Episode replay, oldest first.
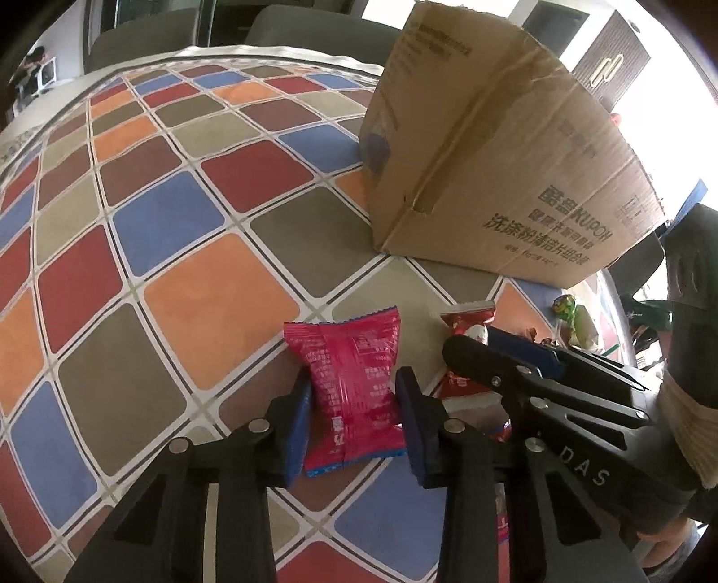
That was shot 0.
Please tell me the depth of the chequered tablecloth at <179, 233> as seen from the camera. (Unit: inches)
Approximately 5.4 in.
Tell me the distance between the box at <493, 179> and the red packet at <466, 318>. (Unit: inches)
Approximately 3.2 in.
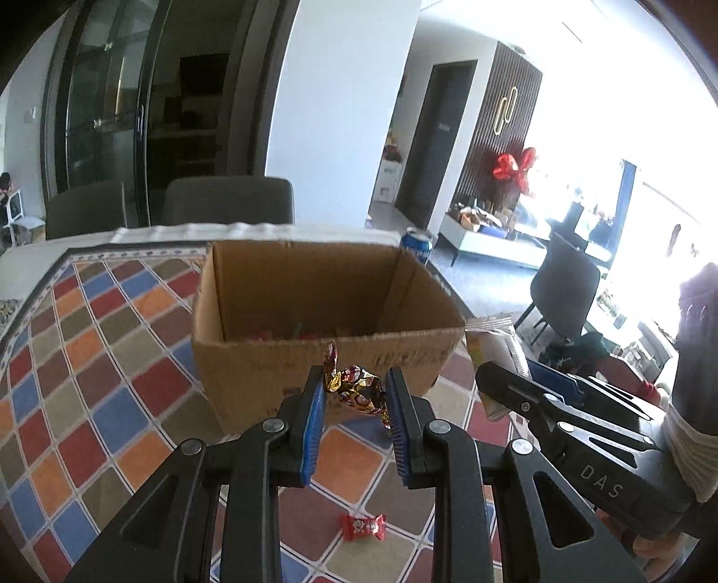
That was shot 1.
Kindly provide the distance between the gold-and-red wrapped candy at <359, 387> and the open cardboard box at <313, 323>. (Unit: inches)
Approximately 10.4 in.
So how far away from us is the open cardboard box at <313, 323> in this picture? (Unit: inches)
Approximately 14.6 in.
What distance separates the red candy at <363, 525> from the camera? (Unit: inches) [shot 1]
Approximately 7.6 in.
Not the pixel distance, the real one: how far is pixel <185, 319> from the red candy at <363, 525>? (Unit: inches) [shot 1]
Approximately 14.2 in.
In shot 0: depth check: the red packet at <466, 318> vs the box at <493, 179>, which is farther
The red packet.
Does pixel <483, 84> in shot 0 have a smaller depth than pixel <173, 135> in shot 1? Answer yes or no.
Yes.
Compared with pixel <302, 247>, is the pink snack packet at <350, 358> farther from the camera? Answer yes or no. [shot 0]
No.
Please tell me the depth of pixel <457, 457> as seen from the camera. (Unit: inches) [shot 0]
Approximately 2.5 in.
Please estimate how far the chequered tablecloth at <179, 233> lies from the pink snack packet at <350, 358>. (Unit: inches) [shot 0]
Approximately 5.0 in.
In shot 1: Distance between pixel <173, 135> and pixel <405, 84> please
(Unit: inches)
Approximately 123.2 in.
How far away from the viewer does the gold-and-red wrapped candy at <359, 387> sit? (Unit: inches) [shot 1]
Approximately 4.5 in.
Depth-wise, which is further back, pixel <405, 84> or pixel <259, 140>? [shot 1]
Pixel <405, 84>.
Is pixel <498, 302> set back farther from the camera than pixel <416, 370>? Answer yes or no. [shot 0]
Yes.
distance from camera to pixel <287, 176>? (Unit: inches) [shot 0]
Approximately 7.2 in.
